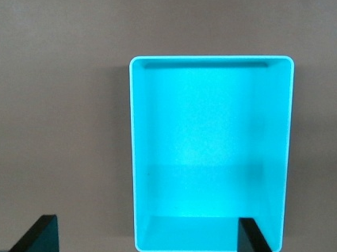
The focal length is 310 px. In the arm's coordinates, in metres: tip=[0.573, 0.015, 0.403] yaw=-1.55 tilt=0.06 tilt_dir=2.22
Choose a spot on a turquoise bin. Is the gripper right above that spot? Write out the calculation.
Turquoise bin: pixel (210, 152)
Where the gripper would land: (172, 112)
Offset right in the picture ≈ 0.069 m
Offset up in the picture ≈ -0.075 m
Picture right, in the arm's axes = (cos(yaw), sin(yaw)) = (cos(-1.55), sin(-1.55)) = (0.021, -1.000)
Picture up, in the arm's axes = (-sin(yaw), cos(yaw)) = (1.000, 0.021)
Move = offset right × picture right + offset up × picture up = 0.069 × (0.021, -1.000) + (-0.075) × (1.000, 0.021) = (-0.074, -0.071) m
Target = tip + move = (0.573, 0.015) + (-0.074, -0.071) = (0.499, -0.056) m
Length of the move = √((-0.074)² + (-0.071)²) = 0.103 m
Lined up (within 0.02 m)? 0.103 ≥ 0.02, so no
